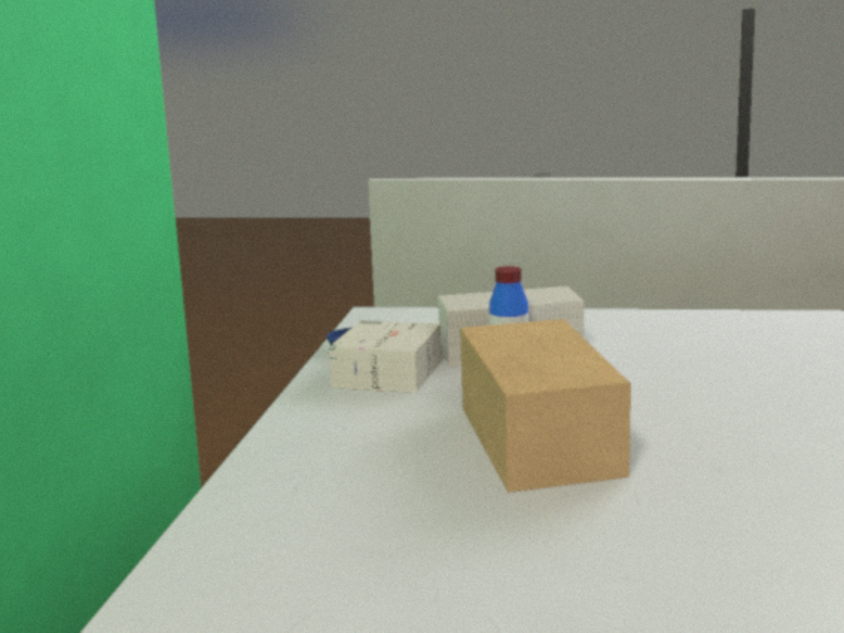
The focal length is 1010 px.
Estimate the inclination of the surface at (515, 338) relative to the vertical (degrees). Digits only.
90
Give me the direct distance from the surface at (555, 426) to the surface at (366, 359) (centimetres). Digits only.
31.5
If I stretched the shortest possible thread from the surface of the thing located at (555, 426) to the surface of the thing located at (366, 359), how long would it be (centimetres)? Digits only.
7.2
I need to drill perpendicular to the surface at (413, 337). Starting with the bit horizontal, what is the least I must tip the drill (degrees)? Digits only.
90
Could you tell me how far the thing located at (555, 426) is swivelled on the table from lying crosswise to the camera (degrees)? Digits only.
81
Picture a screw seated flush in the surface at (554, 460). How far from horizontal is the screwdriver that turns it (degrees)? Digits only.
0
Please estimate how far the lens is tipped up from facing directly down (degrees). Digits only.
74
